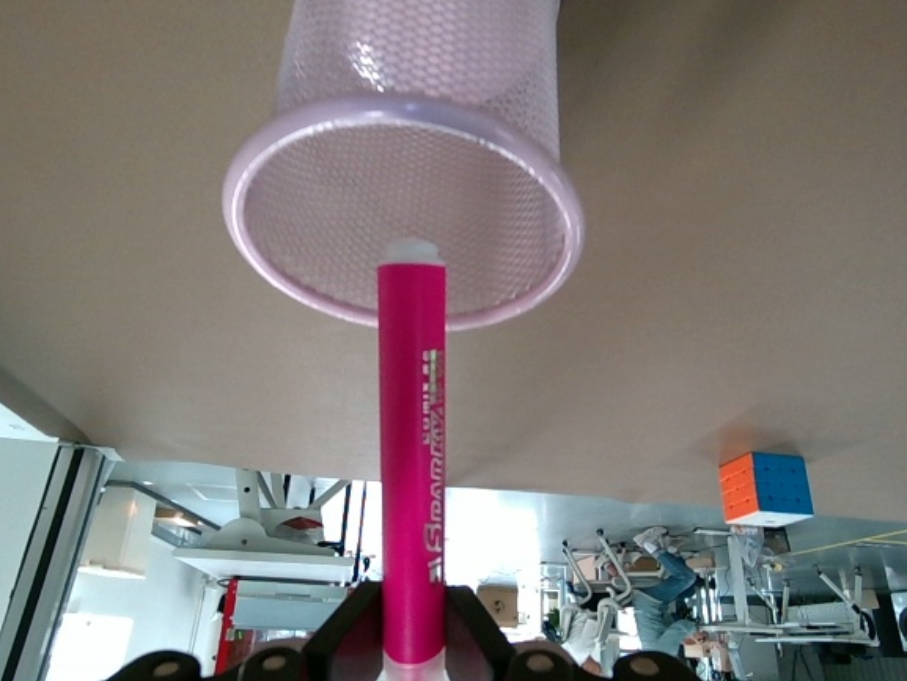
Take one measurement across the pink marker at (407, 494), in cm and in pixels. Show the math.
Real span ≈ 1.4 cm
Edge pixels: (382, 494), (444, 494)
Apparent span = 444 − 382 = 62 px
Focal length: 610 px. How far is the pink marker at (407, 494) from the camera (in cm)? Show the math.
Distance from the camera = focal length × real span / apparent span = 610 × 1.4 / 62 = 13.8 cm
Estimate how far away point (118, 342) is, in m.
0.430
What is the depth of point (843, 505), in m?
0.777
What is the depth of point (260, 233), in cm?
16.3
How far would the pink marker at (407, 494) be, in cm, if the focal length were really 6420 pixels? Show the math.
Distance from the camera = focal length × real span / apparent span = 6420 × 1.4 / 62 = 145.0 cm
